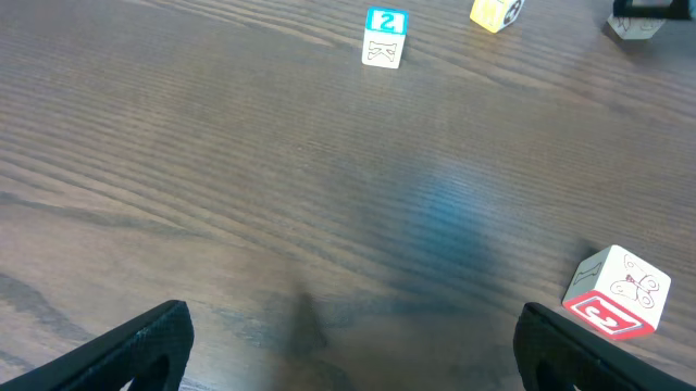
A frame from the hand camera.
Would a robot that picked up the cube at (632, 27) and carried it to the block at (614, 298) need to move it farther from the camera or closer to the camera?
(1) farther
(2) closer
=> (2) closer
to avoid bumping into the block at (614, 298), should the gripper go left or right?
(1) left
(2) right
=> (1) left
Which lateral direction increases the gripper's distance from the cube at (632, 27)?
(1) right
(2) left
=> (2) left
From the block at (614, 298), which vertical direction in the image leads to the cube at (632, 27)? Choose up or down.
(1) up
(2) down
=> (1) up
